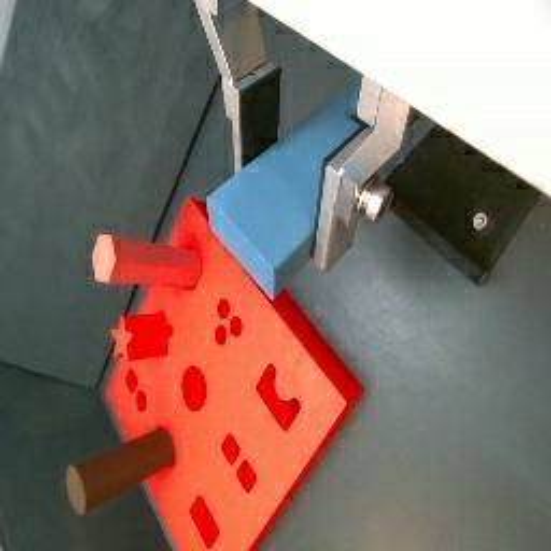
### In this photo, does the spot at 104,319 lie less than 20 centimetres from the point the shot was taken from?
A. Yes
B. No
B.

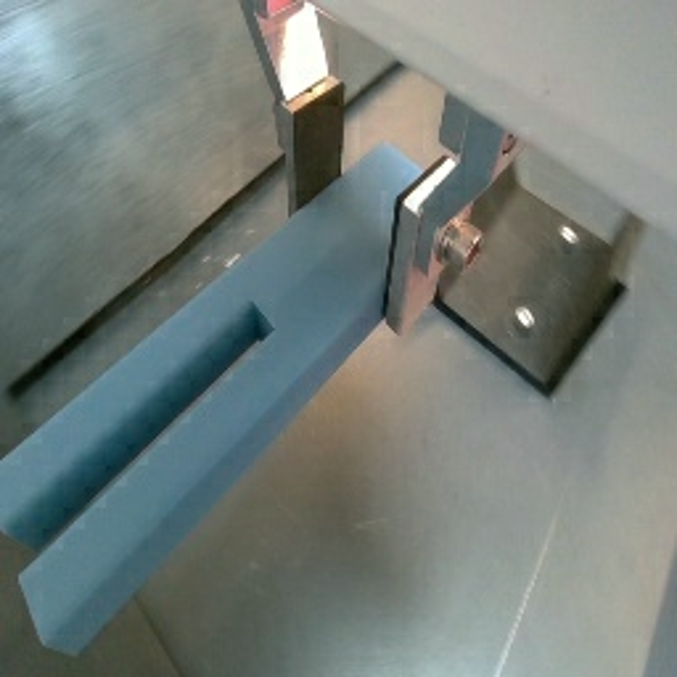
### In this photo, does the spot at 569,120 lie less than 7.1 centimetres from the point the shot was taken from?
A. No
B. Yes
B.

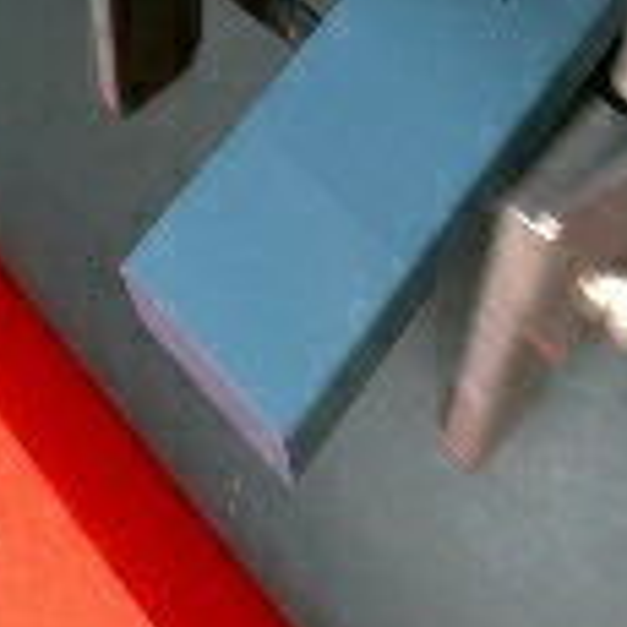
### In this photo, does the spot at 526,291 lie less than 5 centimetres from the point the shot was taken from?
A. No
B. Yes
A.

